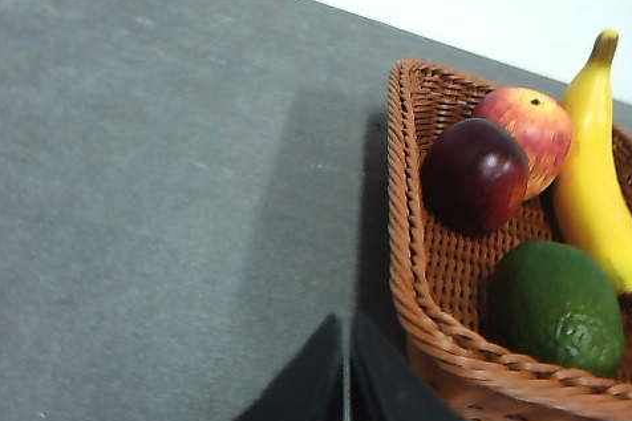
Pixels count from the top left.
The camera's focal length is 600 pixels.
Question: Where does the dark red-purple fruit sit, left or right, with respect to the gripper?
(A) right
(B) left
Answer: A

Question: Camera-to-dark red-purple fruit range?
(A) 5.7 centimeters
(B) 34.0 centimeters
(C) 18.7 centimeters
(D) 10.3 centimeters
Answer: B

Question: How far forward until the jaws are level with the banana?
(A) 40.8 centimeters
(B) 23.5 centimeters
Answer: B

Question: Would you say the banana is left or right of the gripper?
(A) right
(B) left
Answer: A

